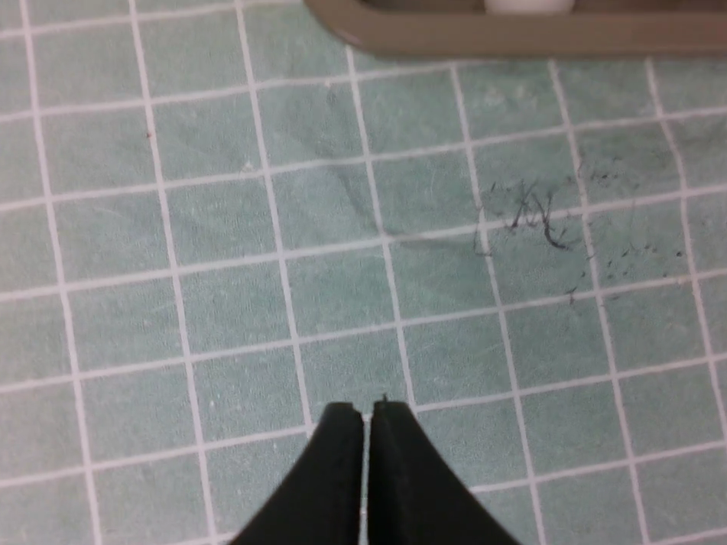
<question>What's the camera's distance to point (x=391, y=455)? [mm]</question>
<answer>95 mm</answer>
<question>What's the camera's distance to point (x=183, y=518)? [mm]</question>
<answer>293 mm</answer>
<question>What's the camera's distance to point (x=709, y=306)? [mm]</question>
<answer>328 mm</answer>
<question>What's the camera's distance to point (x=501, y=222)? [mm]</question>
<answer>321 mm</answer>
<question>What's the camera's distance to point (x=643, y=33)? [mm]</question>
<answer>243 mm</answer>
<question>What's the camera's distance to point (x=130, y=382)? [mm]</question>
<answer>296 mm</answer>
